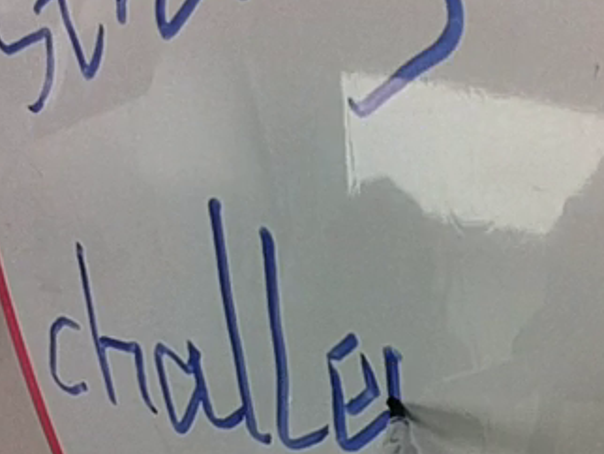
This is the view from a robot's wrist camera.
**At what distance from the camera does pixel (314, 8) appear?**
Pixel (314, 8) sits about 12 centimetres away.

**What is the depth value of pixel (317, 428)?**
15 centimetres.

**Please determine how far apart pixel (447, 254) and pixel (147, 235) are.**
8 centimetres

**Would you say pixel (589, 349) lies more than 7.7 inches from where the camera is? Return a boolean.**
false

